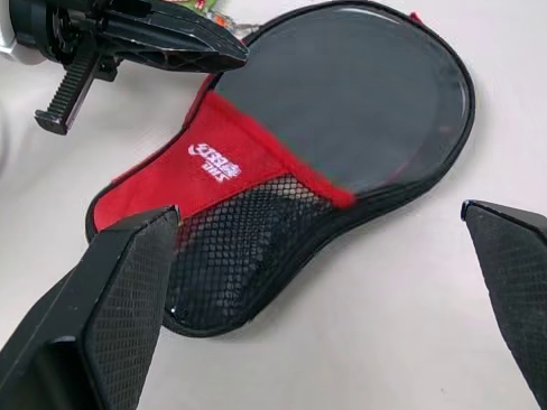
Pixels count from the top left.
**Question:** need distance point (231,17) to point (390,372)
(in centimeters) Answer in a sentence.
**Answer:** I'd say 29.2 cm.

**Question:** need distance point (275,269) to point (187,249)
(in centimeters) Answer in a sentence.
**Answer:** I'd say 5.0 cm.

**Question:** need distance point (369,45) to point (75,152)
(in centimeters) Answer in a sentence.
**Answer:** I'd say 22.9 cm.

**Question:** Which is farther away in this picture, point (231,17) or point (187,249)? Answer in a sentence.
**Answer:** Point (231,17) sits farther back.

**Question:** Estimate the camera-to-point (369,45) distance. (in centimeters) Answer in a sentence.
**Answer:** That's 33.5 cm.

